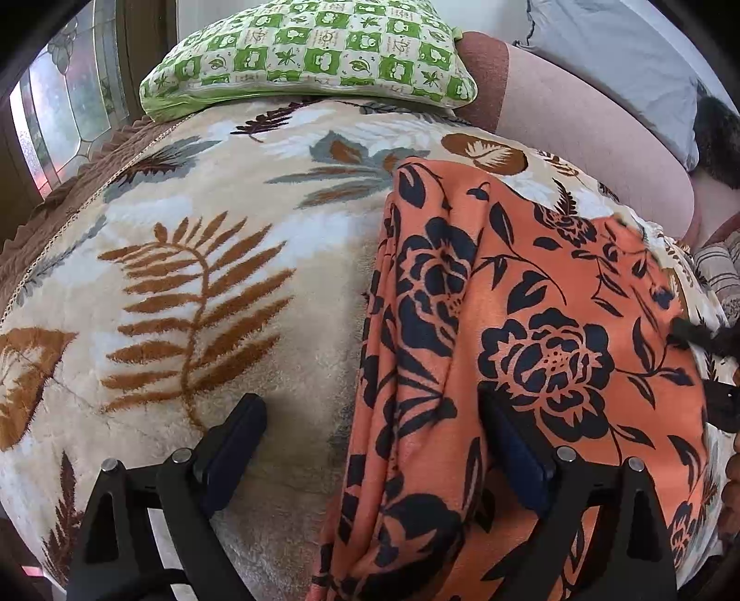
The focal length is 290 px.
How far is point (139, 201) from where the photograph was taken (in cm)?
18.1

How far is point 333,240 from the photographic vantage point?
17.1cm

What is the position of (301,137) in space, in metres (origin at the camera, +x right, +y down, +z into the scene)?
(-0.070, -0.187, 0.250)

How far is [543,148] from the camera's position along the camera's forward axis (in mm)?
394

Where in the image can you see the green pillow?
(305, 51)

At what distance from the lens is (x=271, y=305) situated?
5.44 inches

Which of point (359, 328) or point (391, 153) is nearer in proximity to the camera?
point (359, 328)

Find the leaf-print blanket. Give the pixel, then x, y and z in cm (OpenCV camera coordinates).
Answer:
(208,278), at (-9.1, -2.1, 14.2)

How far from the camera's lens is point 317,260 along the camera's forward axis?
160mm

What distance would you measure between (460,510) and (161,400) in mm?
123

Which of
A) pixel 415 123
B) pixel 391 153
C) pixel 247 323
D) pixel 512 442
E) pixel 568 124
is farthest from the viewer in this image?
pixel 568 124

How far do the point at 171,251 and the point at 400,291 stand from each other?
153 millimetres

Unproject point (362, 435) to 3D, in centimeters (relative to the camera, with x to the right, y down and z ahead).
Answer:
(-0.2, 4.0, 8.9)

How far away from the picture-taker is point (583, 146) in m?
0.36

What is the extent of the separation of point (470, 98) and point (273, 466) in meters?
0.46

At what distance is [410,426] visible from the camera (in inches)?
3.23

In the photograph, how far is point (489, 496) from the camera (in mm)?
85

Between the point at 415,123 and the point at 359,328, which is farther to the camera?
the point at 415,123

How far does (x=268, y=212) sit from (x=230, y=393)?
12.7 cm
